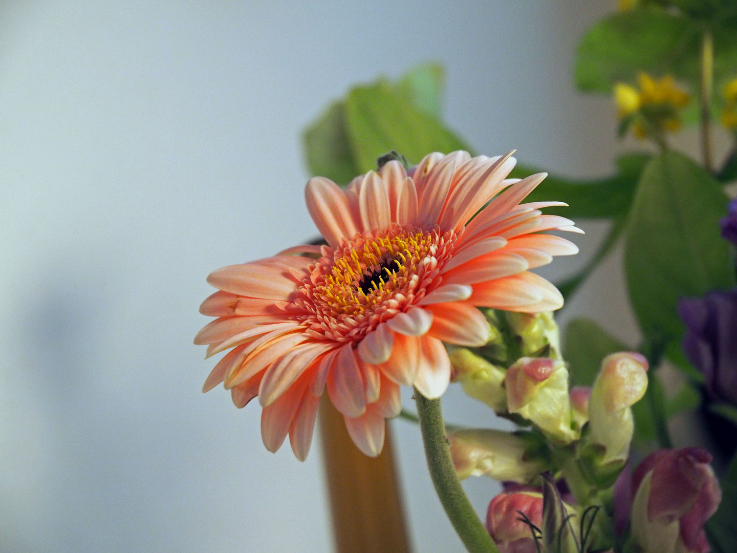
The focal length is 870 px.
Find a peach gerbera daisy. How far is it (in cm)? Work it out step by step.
Pixel: (380, 293)
Opposite edges: (206, 390), (545, 175)
Span in the image = √((545 - 206)² + (390 - 175)²) = 401 px
Real span ≈ 8.4 cm
Depth = focal length × real span / span in the image = 870 × 8.4 / 401 = 18.2 cm
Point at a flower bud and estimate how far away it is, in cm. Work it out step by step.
Pixel: (615, 405)
Opposite edges: (604, 464), (627, 353)
Span in the image = √((627 - 604)² + (464 - 353)²) = 113 px
Real span ≈ 2.7 cm
Depth = focal length × real span / span in the image = 870 × 2.7 / 113 = 20.8 cm
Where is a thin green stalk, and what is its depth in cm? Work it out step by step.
Pixel: (707, 97)
Opposite edges: (707, 29), (707, 169)
Span in the image = 169 - 29 = 140 px
Real span ≈ 5.4 cm
Depth = focal length × real span / span in the image = 870 × 5.4 / 140 = 33.6 cm
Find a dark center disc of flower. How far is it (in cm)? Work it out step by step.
Pixel: (378, 276)
Opposite edges: (360, 288), (398, 261)
Span in the image = √((398 - 360)² + (288 - 261)²) = 47 px
Real span ≈ 1.1 cm
Depth = focal length × real span / span in the image = 870 × 1.1 / 47 = 20.4 cm
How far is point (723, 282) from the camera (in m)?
0.27
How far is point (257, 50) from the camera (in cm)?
42.6
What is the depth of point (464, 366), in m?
0.21
